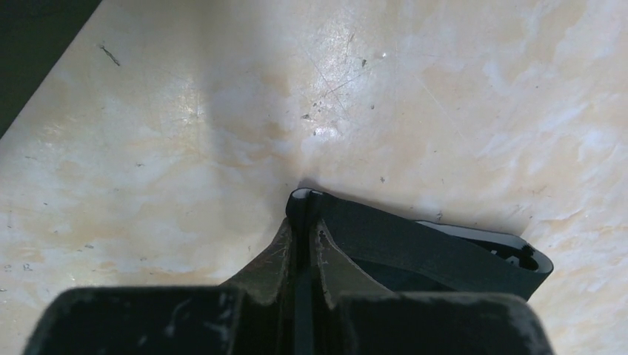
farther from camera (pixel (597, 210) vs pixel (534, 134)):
pixel (597, 210)
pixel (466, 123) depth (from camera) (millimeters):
138
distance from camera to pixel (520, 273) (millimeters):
178
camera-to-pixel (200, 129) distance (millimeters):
118
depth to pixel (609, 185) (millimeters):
180
